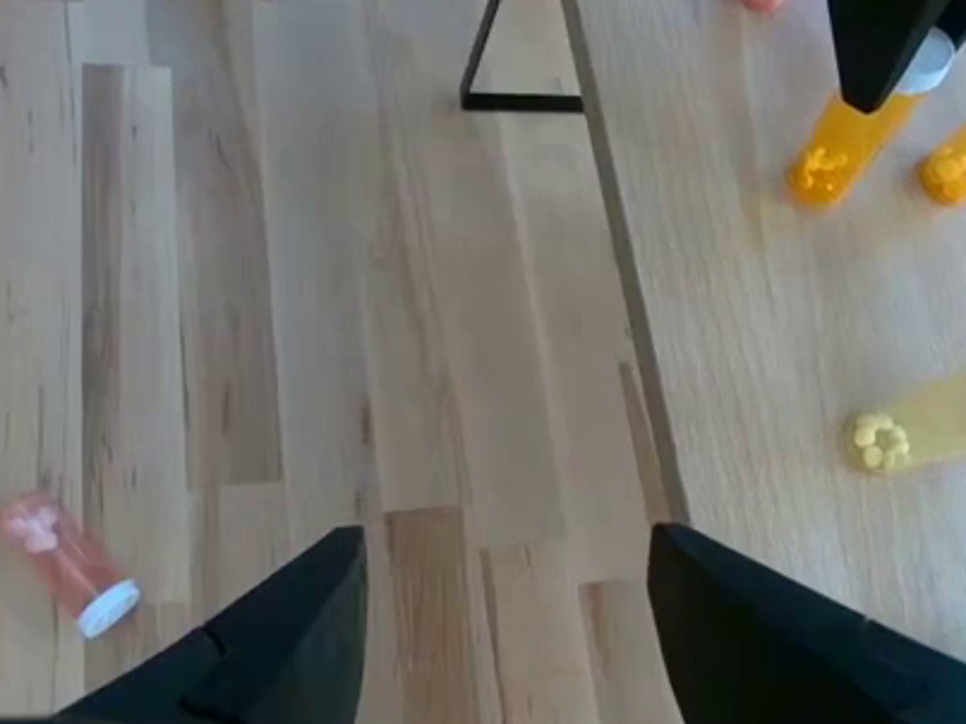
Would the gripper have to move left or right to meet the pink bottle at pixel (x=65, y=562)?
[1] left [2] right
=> 1
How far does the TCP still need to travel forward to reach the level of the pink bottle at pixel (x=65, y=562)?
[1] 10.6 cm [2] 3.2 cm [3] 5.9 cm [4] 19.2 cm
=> 4
